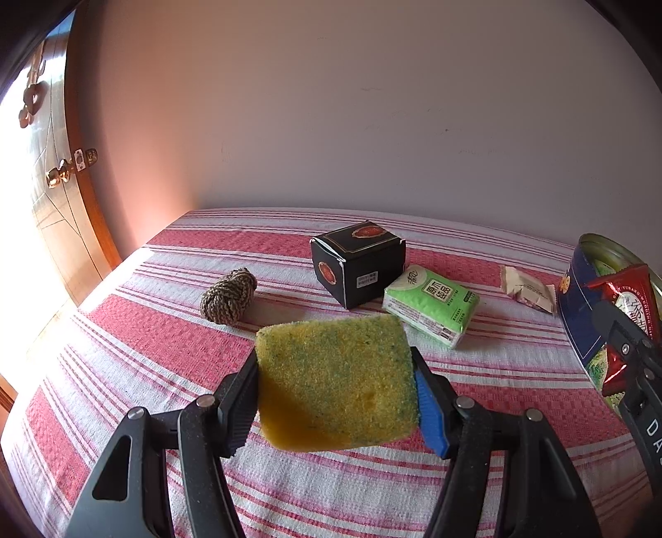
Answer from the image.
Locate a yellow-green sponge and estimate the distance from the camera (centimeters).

(335, 381), 9.4 cm

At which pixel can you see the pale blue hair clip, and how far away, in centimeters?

This image doesn't seem to have a pale blue hair clip in it.

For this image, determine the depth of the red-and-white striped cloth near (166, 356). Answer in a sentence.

The camera is separated from the red-and-white striped cloth near (166, 356) by 17.6 cm.

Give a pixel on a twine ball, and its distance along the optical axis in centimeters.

(228, 294), 18.8 cm

